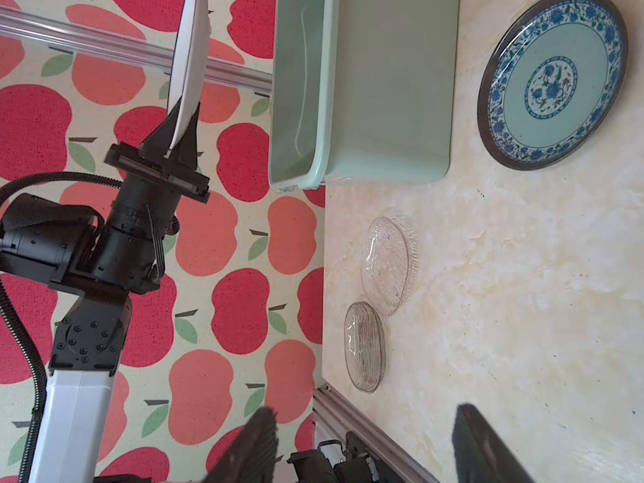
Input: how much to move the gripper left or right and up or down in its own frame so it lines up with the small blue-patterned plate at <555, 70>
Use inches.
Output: 7.3 right; 2.5 up
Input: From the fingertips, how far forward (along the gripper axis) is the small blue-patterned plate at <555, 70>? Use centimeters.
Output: 29.2
